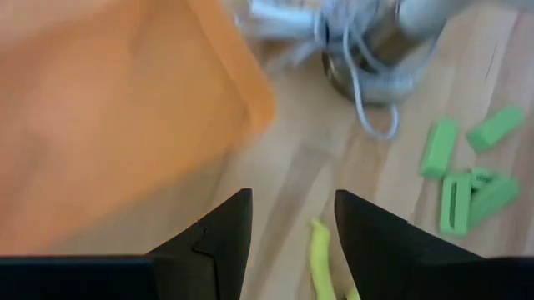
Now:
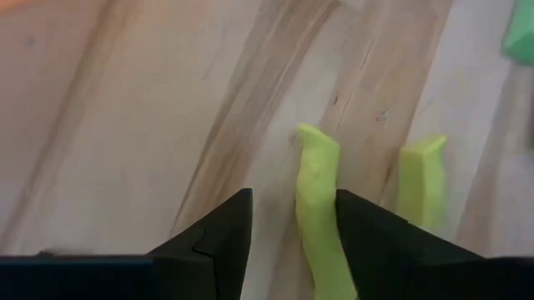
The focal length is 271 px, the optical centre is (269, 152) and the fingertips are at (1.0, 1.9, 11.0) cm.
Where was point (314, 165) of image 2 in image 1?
[318, 239]
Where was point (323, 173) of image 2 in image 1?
[321, 245]
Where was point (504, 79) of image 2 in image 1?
[420, 188]
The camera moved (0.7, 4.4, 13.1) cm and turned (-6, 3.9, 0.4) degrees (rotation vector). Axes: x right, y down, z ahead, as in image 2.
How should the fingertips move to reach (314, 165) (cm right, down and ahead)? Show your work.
In image 1: (318, 239)
Lens distortion: small
Without the rotation = (318, 239) rotated by (6, -3.9, -0.4) degrees = (299, 208)
Shift in y = 208 - 165 = 43 px
Pixels from centre = 208 - 152 = 56 px
Depth = (focal length * move down - pixels from centre * move ahead) / shift = (271 * 4.4 - 56 * 13.1) / 43 = (1192.4 - 733.6) / 43 = 458.8 / 43 = 10.7 cm
Right of the camera = (x - centre x) * depth / focal length = (314 - 269) * 10.7 / 271 = 1.8 cm
Down from the camera = (y - centre y) * depth / focal length = (165 - 152) * 10.7 / 271 = 0.5 cm
Offset = (right, down, depth) - fingertips = (1.8, 0.5, 10.7) - (1.0, 1.9, 11.0) = (0.8, -1.4, -0.3) cm
Would the fingertips close on that exact spot? maybe
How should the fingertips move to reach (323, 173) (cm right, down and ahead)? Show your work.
In image 1: (321, 245)
Lens distortion: too large to triangulate
Depth ≈ 10.7 cm
Right of the camera = (x - centre x) * depth / focal length = (323 - 269) * 10.7 / 271 = 2.1 cm
Down from the camera = (y - centre y) * depth / focal length = (173 - 152) * 10.7 / 271 = 0.8 cm
Offset = (right, down, depth) - fingertips = (2.1, 0.8, 10.7) - (1.0, 1.9, 11.0) = (1.1, -1.1, -0.3) cm
Would the fingertips close on that exact spot? maybe
